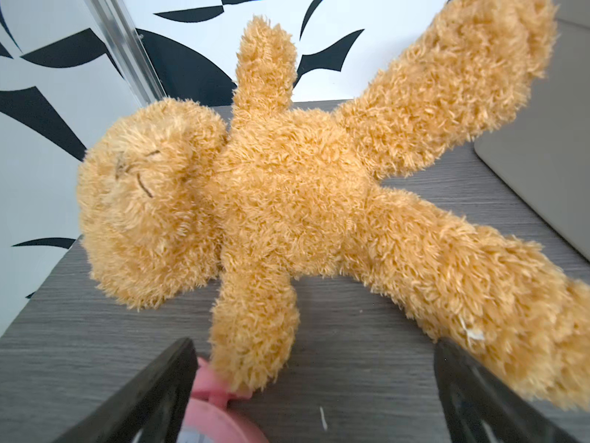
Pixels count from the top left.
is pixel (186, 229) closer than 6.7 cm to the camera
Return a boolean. false
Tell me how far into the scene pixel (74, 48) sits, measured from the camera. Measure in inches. about 13.1 in
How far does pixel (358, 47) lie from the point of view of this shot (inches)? about 14.1 in
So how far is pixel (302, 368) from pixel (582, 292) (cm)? about 14.3 cm
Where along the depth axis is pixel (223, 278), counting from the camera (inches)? about 6.0 in
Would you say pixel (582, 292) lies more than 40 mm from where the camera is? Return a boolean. true
